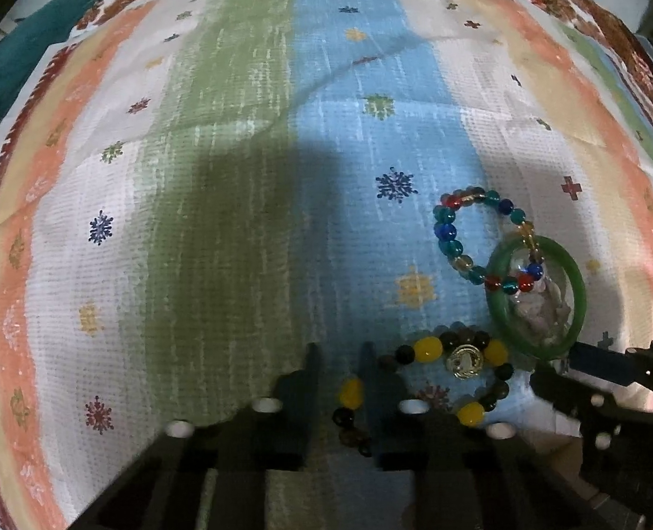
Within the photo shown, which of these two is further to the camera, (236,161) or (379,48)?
(379,48)

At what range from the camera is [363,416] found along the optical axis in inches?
4.55

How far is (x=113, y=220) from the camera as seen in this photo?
14.3 centimetres

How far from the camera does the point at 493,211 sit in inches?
5.74

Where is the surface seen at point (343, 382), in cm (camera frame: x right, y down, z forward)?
(0.7, 5.4, 12.3)

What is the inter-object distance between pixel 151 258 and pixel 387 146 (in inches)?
5.88

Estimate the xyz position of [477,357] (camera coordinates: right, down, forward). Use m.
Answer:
(0.076, 0.046, 0.124)

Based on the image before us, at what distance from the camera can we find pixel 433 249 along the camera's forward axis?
0.465ft

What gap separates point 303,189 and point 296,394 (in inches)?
4.11

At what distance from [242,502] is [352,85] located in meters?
0.218

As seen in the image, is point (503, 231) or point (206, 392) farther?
point (503, 231)

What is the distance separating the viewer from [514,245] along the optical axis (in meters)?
0.138

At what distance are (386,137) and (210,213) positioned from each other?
0.366 ft

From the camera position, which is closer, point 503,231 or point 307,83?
point 503,231

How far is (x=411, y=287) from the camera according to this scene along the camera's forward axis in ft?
0.448

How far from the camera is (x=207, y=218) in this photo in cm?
14.5

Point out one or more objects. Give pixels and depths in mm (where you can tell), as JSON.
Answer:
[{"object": "gold charm", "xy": [465, 361], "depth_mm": 124}, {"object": "teal fabric", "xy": [13, 69]}, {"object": "green bangle", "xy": [577, 283]}]

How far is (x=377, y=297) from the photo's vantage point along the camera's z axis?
135 mm
